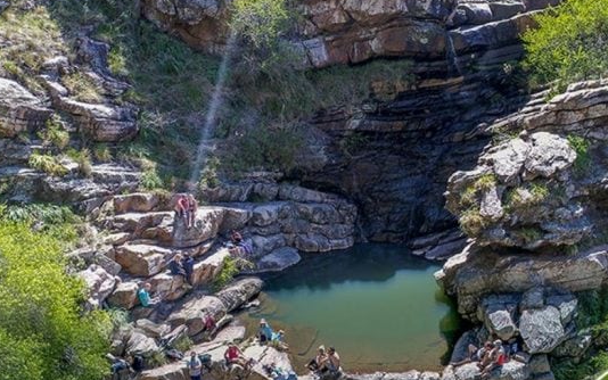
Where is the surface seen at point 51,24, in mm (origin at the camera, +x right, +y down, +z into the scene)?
(-14231, -9358, 33642)

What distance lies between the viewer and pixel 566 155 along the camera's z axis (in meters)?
24.4

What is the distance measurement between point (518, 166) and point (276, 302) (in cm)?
1320

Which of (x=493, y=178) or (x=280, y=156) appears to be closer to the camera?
(x=493, y=178)

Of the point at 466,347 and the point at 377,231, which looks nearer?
the point at 466,347

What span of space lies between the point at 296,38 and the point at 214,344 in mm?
21972

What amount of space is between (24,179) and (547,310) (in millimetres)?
23876

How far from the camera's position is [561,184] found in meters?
24.3

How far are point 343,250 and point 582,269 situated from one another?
14.7 metres

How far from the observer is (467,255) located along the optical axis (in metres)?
25.1

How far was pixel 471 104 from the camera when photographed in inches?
1469

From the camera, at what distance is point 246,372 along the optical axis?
2112 cm

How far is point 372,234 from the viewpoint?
36.4m

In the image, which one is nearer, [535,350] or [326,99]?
[535,350]

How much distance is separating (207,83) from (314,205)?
10.3 metres

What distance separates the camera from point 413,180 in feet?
122

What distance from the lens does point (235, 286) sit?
27.4 meters

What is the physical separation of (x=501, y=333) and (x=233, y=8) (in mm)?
25619

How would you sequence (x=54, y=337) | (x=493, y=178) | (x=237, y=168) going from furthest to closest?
(x=237, y=168) → (x=493, y=178) → (x=54, y=337)

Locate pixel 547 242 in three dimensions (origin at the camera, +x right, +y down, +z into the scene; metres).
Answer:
(10.46, 2.27, 23.11)

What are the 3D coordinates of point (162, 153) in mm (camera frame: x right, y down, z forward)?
(-7782, -2011, 31841)

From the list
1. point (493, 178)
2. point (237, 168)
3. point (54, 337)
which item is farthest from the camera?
point (237, 168)

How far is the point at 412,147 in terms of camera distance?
37761 mm
